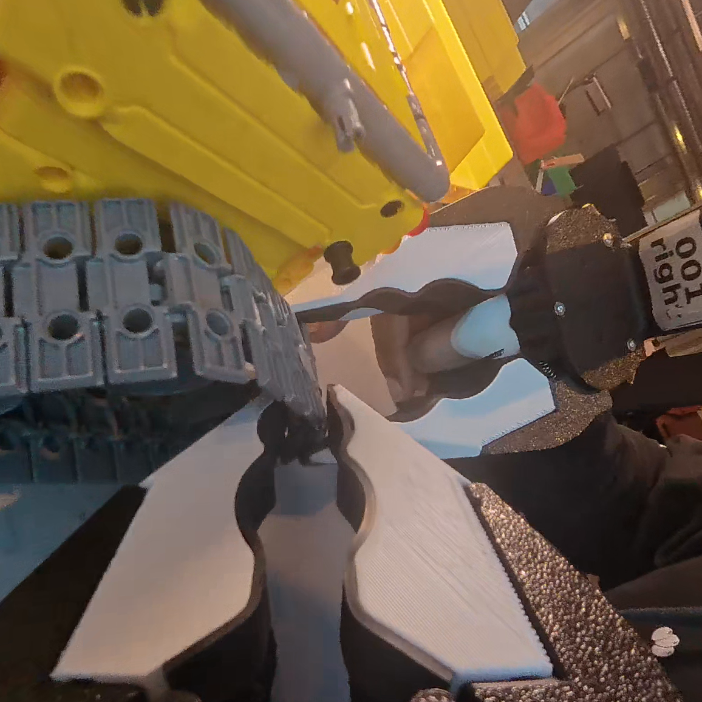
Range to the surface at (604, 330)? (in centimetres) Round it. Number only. 21
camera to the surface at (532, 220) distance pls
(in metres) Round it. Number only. 0.21
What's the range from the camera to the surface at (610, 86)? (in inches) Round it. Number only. 215
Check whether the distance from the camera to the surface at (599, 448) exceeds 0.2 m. yes
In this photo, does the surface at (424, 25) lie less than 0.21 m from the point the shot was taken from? no
